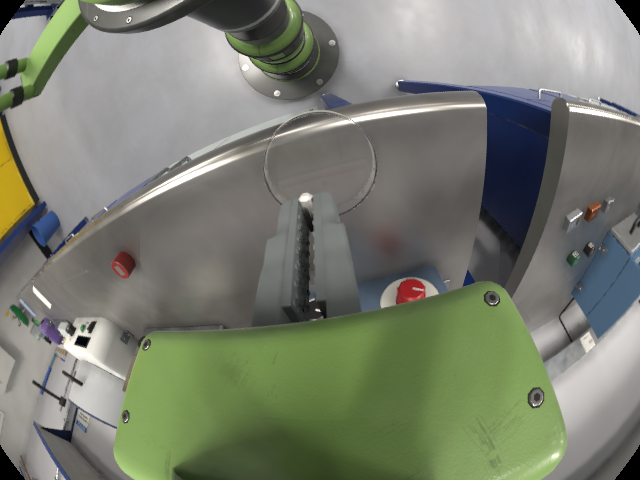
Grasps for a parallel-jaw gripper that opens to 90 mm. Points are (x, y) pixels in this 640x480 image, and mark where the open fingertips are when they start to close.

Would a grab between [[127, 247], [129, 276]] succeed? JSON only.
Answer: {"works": true}

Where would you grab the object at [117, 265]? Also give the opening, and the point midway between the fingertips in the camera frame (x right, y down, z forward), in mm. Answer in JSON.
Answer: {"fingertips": [[111, 248], [140, 273]], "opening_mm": 54, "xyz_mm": [-261, 29, 230]}

